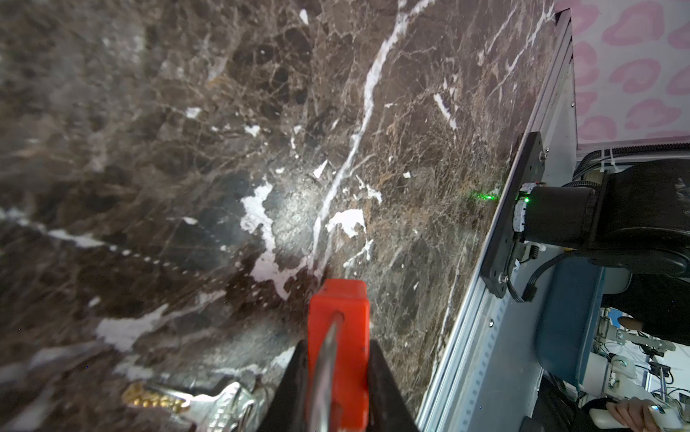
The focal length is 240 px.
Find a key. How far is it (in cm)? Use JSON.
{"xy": [221, 413], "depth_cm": 10.1}
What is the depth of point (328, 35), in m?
0.11
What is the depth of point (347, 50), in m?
0.12
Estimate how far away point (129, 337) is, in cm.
7.9
